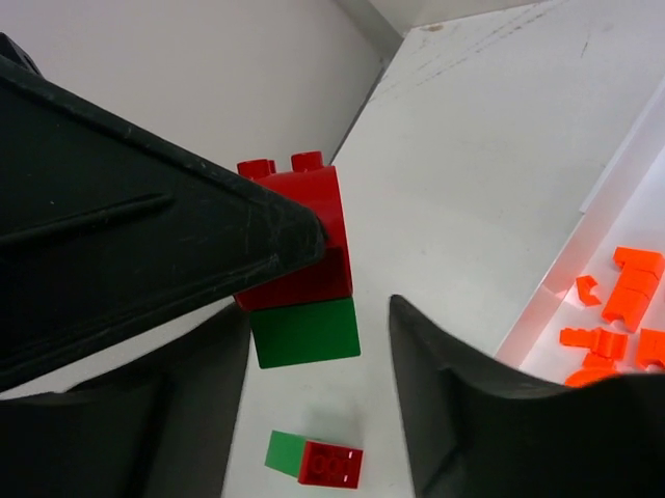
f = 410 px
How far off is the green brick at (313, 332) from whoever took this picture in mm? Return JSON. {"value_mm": 120}
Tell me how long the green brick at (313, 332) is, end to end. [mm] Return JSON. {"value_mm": 30}
